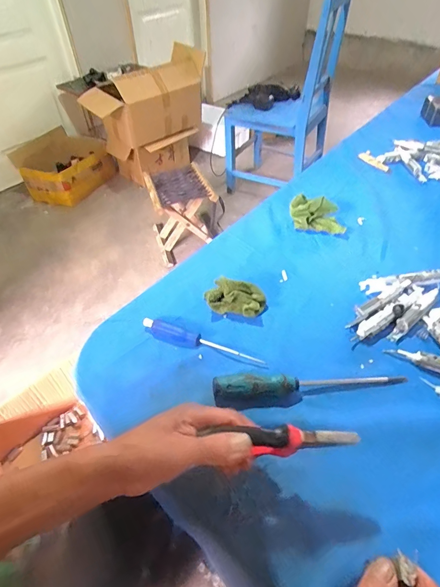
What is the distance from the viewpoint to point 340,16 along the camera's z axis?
1486 millimetres

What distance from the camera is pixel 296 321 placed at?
21.06 inches

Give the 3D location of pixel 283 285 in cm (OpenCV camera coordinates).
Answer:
(10.7, -1.4, 58.6)

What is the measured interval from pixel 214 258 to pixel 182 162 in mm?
1926

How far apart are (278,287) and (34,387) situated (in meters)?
0.82

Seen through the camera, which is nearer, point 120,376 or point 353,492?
point 353,492

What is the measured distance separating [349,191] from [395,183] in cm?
11.9

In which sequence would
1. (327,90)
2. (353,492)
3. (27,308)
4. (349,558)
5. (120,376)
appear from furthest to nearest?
(327,90), (27,308), (120,376), (353,492), (349,558)

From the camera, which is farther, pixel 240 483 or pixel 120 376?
pixel 120 376

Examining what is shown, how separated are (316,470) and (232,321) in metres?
0.23

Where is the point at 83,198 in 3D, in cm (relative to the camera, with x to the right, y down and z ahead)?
(-81.7, -57.0, 207.5)

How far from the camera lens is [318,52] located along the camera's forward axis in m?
1.41

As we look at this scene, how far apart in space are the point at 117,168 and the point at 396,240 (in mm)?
1853

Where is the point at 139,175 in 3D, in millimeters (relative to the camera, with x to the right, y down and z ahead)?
(-478, -700, 2061)

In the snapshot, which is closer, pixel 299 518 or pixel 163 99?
pixel 299 518

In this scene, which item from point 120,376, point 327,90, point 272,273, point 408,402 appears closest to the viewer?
point 408,402

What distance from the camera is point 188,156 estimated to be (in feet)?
7.45

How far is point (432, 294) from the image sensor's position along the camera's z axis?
0.53 m

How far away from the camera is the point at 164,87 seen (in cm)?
179.5

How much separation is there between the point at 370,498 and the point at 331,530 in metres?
0.06

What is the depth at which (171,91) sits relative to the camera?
178.4cm

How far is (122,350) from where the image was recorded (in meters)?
0.51

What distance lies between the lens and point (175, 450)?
0.992 feet
